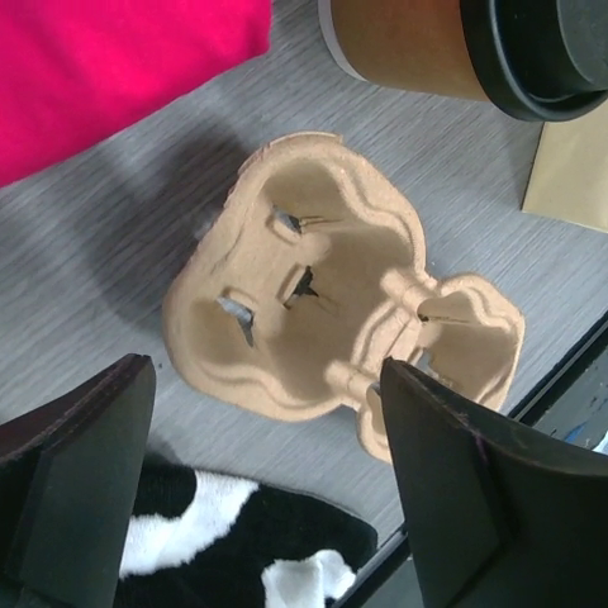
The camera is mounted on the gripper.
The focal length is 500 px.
[INFO] fingertips to the black lid (centimeters): 11.5
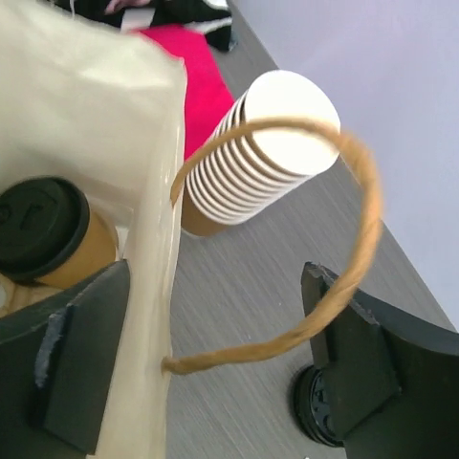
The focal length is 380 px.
[INFO] fingertips to the red cloth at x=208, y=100 (centimeters): 42.2
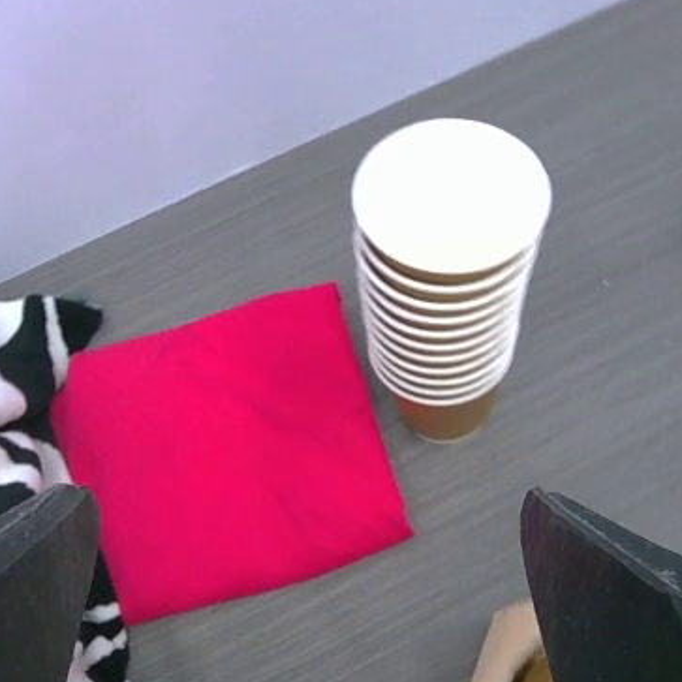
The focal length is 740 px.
[INFO] fingertips to the red cloth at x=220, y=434 (centimeters): 38.4
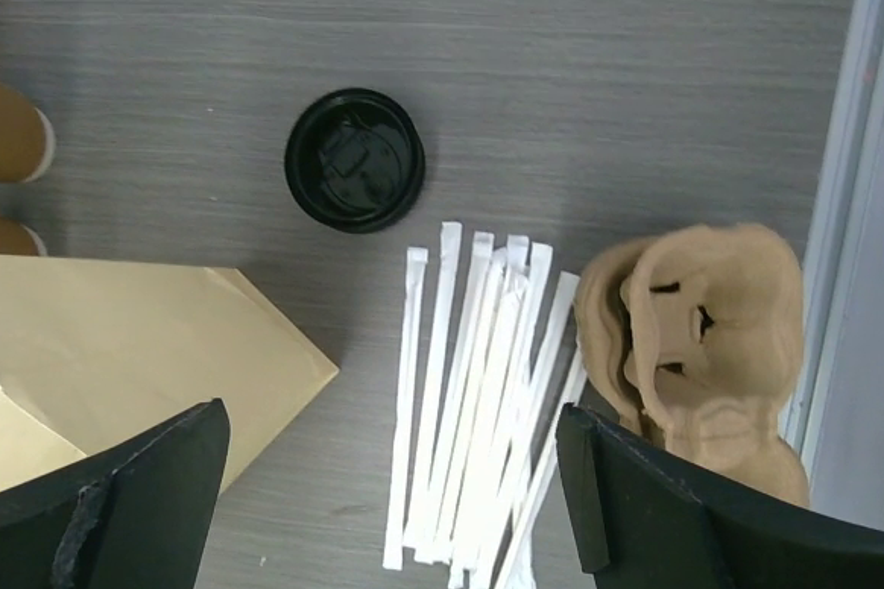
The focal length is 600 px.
[INFO] fingertips to the brown cup carrier (centimeters): 26.0
